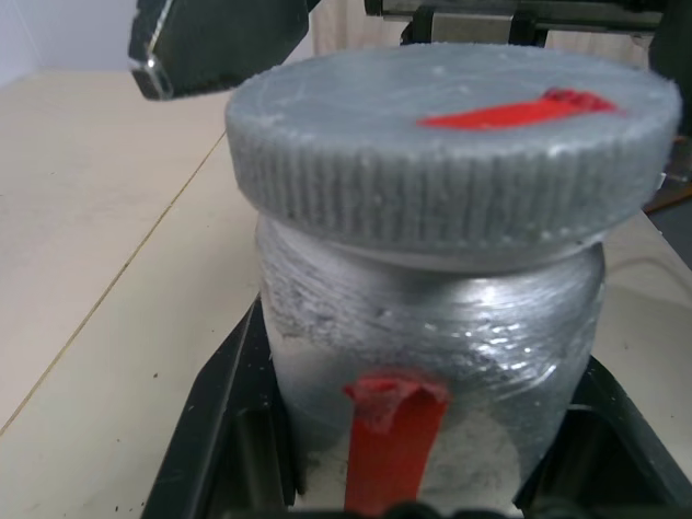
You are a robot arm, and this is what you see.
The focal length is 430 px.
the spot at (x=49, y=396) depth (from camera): 8.8in
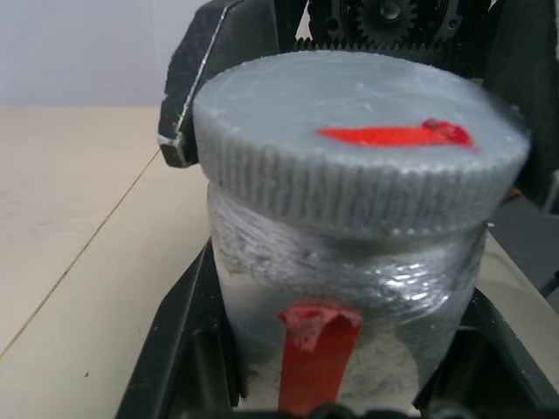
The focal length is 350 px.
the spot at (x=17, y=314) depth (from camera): 9.9in
